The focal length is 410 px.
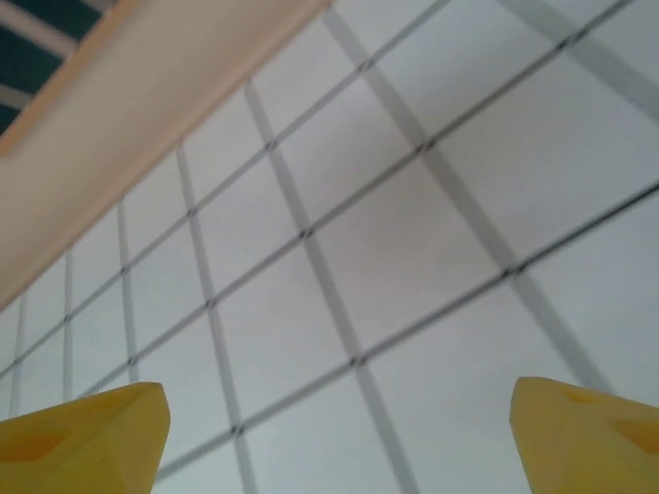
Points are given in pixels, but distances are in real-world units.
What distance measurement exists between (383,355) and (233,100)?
0.975ft

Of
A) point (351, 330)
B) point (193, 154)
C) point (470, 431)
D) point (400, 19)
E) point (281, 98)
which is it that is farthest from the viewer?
point (193, 154)

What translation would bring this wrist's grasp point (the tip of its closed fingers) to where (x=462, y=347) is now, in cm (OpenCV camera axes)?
(6.7, 1.5, 11.7)

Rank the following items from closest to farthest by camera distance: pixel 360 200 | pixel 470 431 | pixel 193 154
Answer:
1. pixel 470 431
2. pixel 360 200
3. pixel 193 154

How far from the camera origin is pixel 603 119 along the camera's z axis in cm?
20.9

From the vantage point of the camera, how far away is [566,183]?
0.684 feet

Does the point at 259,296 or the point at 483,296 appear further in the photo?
the point at 259,296

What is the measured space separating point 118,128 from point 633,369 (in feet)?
1.544

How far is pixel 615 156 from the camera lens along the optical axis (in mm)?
200

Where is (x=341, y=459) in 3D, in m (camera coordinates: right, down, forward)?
(0.007, 0.116, 0.225)

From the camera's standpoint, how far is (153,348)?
13.51 inches

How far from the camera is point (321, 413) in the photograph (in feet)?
0.790

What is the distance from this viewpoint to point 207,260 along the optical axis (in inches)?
13.46

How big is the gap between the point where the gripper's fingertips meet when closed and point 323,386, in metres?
0.160

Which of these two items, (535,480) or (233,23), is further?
(233,23)

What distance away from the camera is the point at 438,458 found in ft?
0.653

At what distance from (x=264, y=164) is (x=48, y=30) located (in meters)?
0.218

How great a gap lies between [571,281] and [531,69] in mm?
131

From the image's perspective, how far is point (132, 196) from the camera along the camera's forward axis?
1.468ft

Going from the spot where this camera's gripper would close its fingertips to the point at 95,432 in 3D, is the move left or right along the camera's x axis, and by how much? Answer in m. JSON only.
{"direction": "left", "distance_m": 0.042}

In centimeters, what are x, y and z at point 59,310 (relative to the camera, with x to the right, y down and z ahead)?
(-30.4, 6.6, 45.4)

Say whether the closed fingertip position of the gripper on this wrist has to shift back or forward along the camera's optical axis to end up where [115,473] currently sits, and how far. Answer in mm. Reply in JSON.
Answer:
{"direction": "back", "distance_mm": 20}

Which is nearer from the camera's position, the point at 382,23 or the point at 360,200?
the point at 360,200

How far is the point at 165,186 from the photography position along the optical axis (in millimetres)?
417

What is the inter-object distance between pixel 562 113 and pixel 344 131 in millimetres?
145

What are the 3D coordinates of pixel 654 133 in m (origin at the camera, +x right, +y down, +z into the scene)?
(0.157, -0.057, 0.195)

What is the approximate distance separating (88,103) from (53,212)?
0.508 feet
